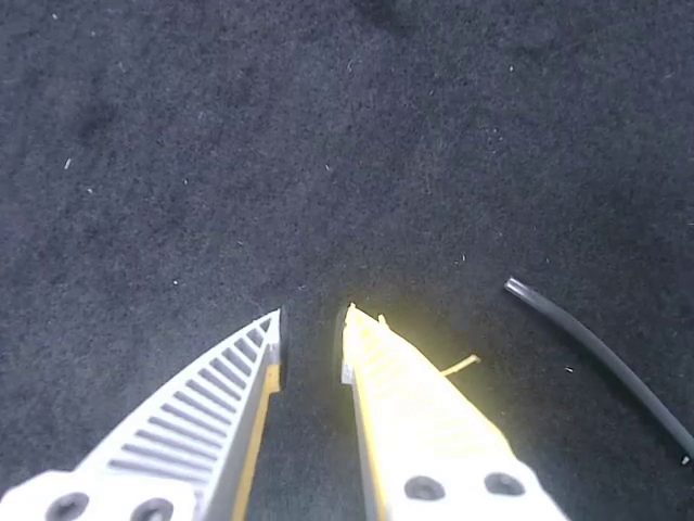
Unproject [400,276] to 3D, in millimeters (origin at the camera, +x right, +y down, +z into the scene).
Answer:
(20, 7, 150)

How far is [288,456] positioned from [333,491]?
0.016 m

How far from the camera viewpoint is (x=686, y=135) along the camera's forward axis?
0.153 m

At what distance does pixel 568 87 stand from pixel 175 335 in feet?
0.470

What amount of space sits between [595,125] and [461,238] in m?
0.055

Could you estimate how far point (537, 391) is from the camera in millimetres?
147

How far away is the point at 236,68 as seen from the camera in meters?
0.155

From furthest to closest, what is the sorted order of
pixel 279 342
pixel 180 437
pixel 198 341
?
pixel 198 341
pixel 279 342
pixel 180 437

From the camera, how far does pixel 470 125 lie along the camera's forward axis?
15.4 centimetres

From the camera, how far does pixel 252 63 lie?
0.155 m

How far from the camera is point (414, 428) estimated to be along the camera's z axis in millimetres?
84

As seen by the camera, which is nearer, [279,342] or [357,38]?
[279,342]

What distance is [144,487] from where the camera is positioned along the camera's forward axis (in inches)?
2.89

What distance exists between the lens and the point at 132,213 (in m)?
0.151

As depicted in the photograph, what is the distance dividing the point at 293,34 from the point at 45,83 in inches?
3.12

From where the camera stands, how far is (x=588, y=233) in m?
0.151

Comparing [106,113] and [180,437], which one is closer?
[180,437]

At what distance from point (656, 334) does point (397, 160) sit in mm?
94

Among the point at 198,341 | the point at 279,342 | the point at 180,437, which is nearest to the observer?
the point at 180,437

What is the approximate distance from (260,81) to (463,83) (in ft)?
0.208

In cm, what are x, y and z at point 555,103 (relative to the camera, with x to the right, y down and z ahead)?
(6.9, -4.7, 15.4)

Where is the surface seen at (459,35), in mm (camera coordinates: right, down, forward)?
(39, -69, 156)

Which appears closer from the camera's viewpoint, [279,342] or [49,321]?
[279,342]
